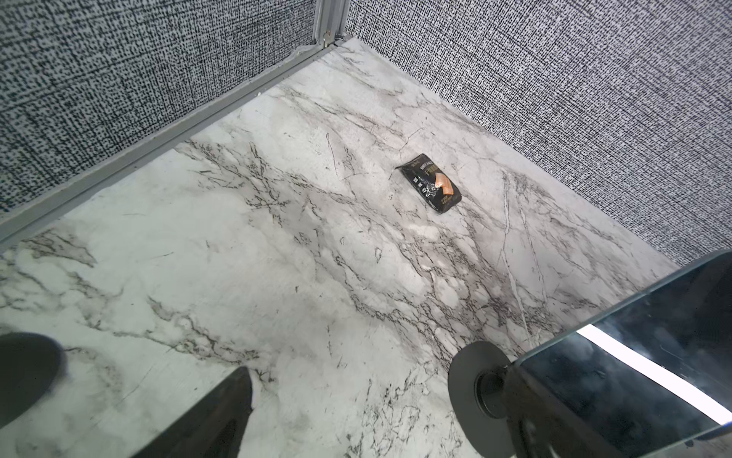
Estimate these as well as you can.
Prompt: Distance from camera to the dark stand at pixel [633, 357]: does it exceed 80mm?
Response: yes

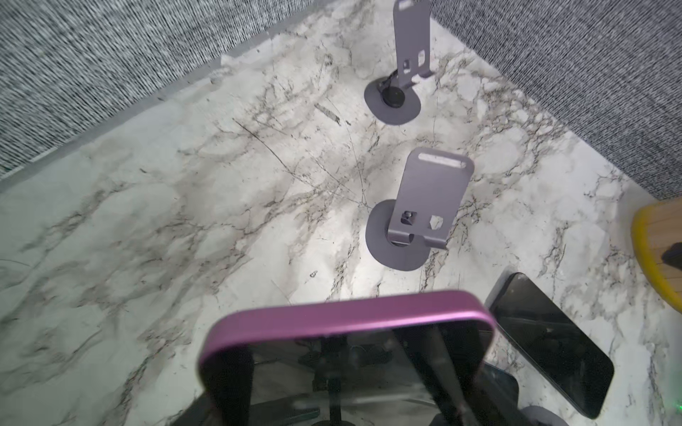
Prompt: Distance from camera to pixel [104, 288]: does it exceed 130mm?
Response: yes

